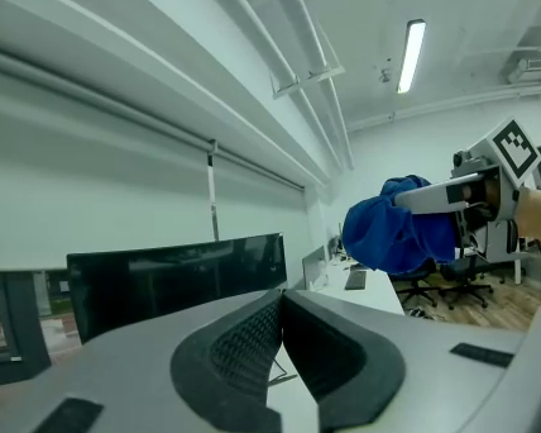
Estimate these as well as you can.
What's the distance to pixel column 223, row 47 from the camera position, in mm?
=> 724 mm.
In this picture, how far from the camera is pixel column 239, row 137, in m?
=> 1.059 m.
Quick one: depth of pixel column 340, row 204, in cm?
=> 326.5 cm.
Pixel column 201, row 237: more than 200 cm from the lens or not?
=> No.
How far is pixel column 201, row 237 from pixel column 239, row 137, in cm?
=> 60.7 cm.
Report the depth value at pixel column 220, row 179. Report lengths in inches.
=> 44.6 in.
